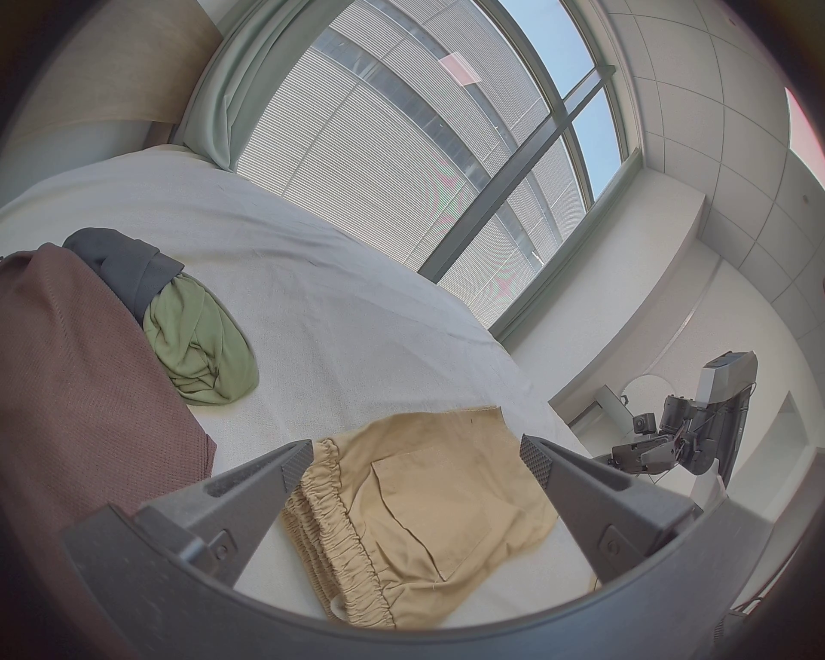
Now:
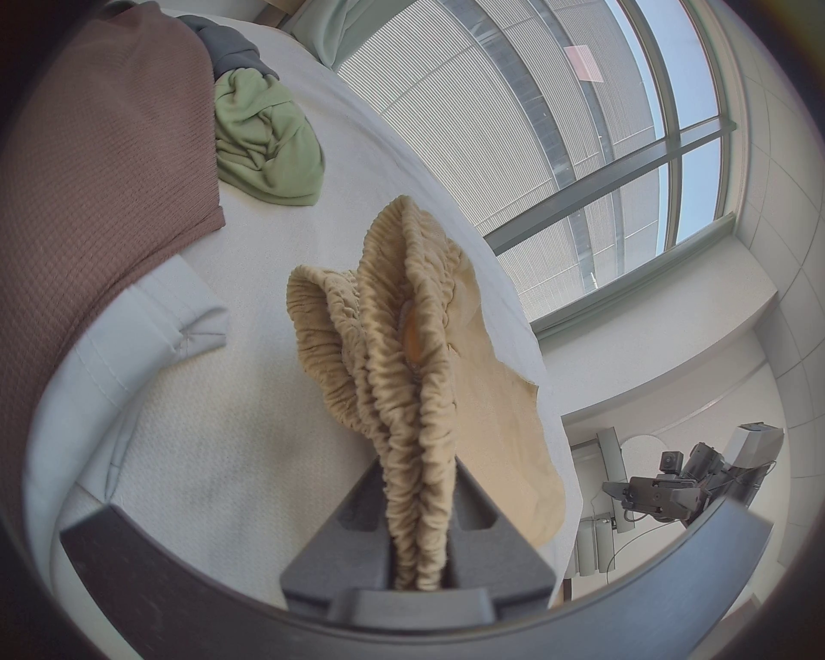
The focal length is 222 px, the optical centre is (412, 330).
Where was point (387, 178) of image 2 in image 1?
[307, 293]
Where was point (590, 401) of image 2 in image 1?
[573, 373]
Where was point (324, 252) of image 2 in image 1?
[281, 420]
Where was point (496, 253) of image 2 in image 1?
[439, 277]
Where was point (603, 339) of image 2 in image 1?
[562, 314]
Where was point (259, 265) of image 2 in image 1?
[249, 459]
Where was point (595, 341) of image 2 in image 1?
[556, 318]
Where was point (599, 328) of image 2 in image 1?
[554, 305]
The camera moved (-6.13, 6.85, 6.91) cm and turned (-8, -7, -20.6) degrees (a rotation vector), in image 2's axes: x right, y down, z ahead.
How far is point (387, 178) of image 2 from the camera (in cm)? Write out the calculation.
Same point in image 1: (307, 293)
Lens distortion: too large to triangulate
Depth: about 31.1 cm
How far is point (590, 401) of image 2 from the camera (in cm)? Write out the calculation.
Same point in image 1: (573, 373)
Lens distortion: too large to triangulate
Depth: about 148.9 cm
